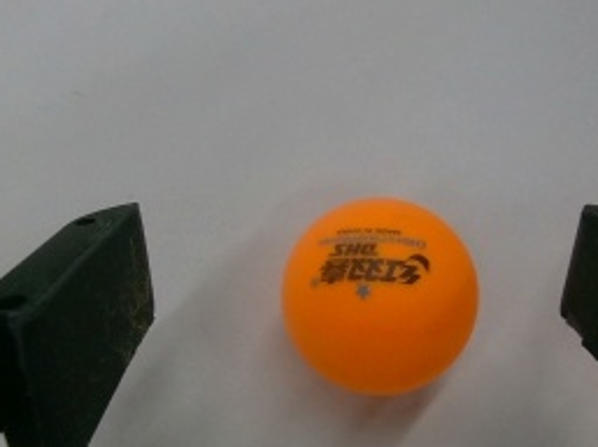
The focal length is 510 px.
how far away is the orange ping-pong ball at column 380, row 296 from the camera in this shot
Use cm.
8 cm

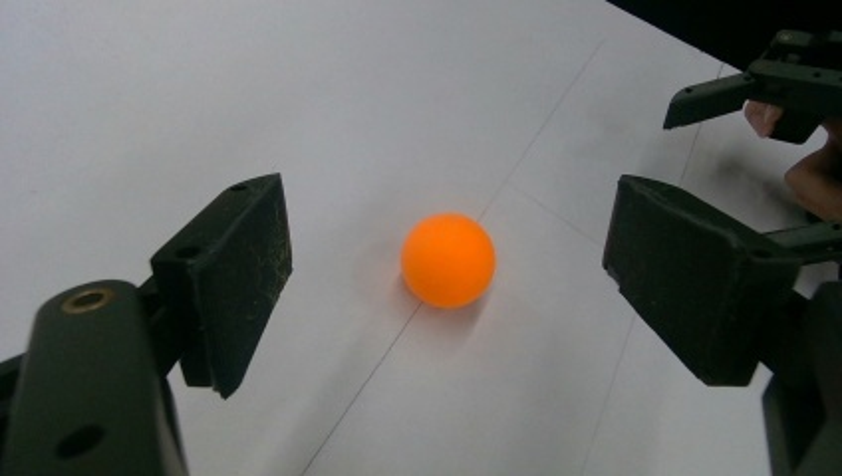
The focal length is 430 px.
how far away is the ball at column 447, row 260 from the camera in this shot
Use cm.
17 cm

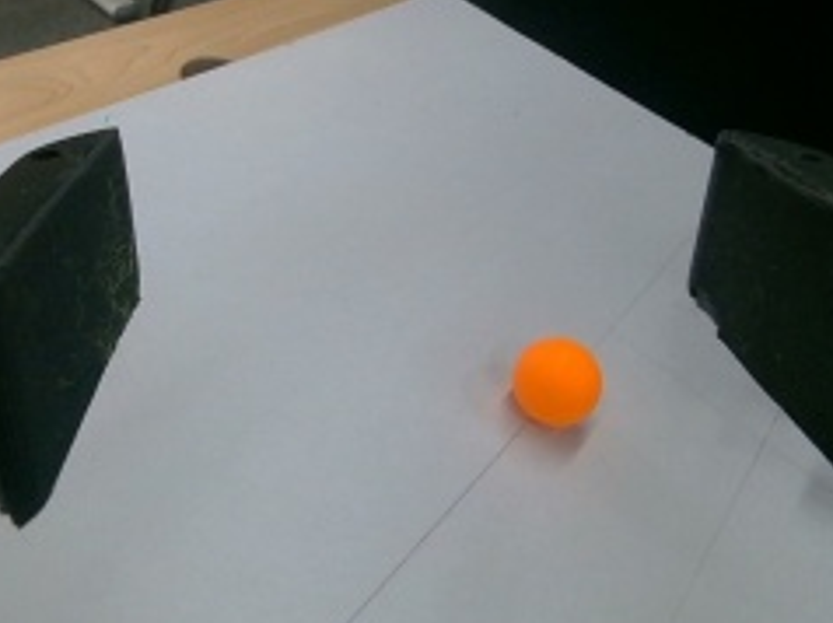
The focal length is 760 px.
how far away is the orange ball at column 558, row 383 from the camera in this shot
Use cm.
33 cm

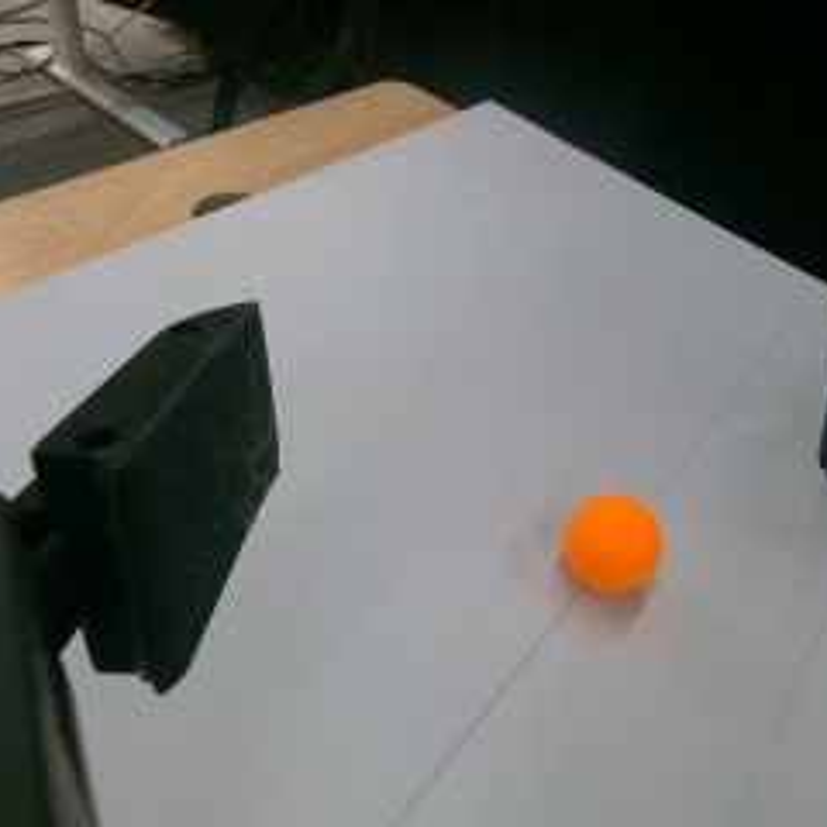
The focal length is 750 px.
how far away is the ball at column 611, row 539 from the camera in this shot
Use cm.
29 cm

